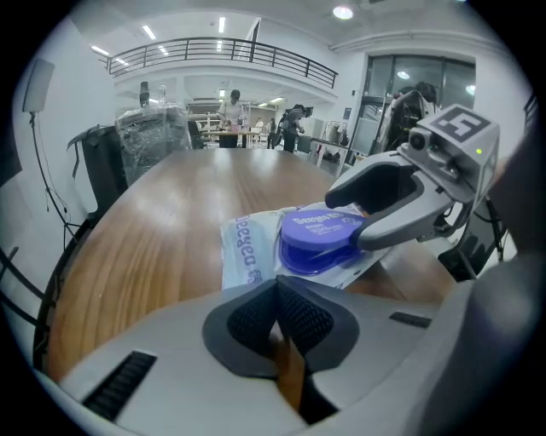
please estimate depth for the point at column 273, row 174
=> 33.4 cm.
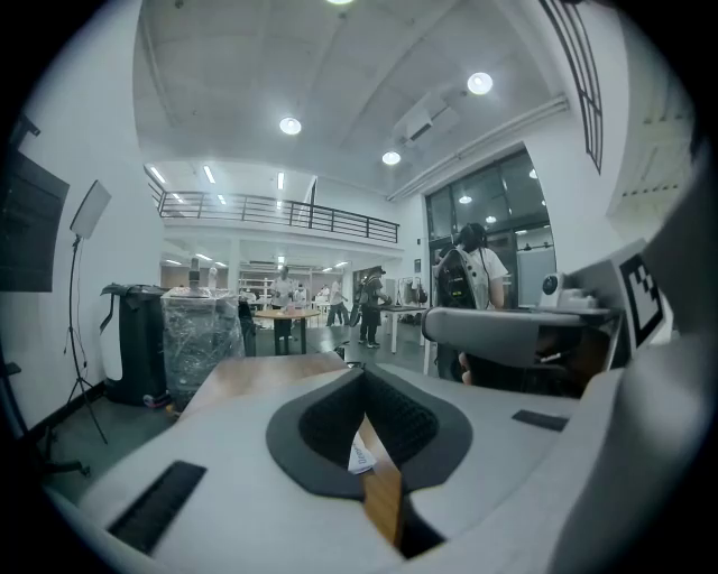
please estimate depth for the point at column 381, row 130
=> 396.4 cm.
